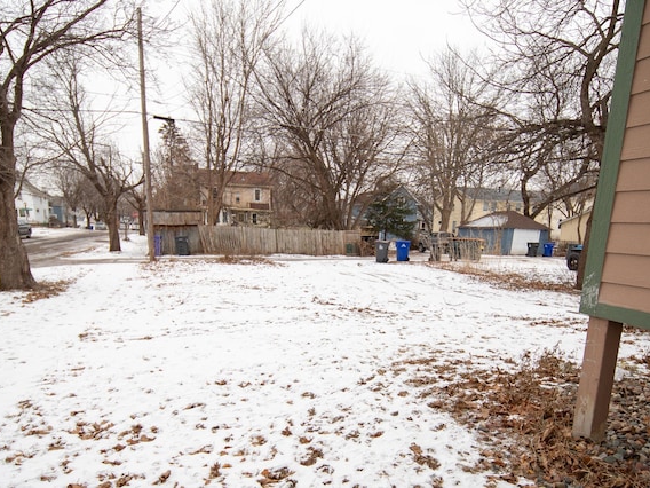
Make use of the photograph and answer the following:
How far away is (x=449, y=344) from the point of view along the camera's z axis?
14.4 feet

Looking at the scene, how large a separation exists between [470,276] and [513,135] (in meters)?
4.74

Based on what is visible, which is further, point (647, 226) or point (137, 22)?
point (137, 22)

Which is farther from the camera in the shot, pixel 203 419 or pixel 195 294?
pixel 195 294

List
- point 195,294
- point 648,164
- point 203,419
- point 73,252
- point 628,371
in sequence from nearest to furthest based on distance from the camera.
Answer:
1. point 648,164
2. point 203,419
3. point 628,371
4. point 195,294
5. point 73,252

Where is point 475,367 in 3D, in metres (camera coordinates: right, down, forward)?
(1.64, 1.34, 3.61)

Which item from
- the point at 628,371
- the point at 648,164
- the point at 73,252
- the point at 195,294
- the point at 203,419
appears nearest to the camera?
the point at 648,164

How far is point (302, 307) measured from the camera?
627 centimetres

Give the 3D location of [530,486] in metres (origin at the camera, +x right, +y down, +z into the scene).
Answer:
(1.17, 1.38, 1.89)

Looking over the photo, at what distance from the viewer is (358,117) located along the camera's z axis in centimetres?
1819

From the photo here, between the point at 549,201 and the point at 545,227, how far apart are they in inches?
751

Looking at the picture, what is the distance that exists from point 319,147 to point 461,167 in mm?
11604

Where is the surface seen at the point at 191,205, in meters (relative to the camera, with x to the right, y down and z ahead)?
(-13.00, -3.75, 31.11)

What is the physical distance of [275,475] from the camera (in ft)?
6.69

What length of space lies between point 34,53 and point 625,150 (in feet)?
32.0

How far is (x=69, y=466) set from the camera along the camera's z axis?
6.86ft

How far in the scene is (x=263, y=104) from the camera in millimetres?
17158

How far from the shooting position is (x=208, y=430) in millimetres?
2494

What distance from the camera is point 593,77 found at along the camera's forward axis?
25.1 ft

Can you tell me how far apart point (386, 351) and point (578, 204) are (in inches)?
1571

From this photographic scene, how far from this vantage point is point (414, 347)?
13.9 ft

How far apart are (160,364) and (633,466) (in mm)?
4063
